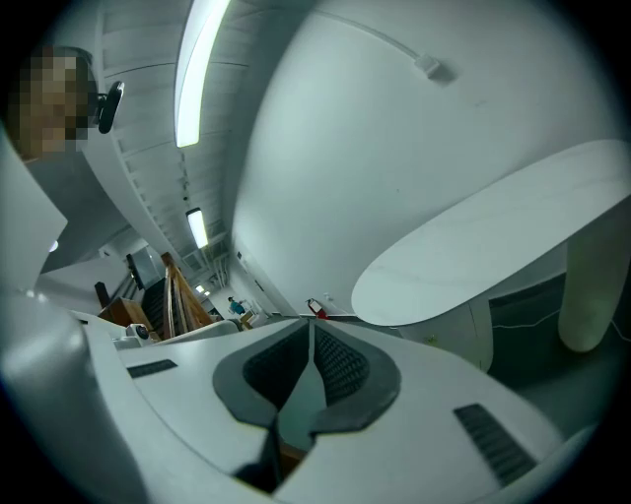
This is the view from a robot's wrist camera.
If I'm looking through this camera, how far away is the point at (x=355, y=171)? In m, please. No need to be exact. 0.8 m from the camera.
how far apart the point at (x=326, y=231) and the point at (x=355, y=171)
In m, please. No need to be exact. 0.5 m or so.
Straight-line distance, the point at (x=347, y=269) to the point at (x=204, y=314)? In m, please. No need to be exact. The distance is about 2.3 m.
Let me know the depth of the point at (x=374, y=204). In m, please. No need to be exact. That's 0.9 m.
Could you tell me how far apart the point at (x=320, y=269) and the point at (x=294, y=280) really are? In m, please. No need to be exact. ~0.7 m
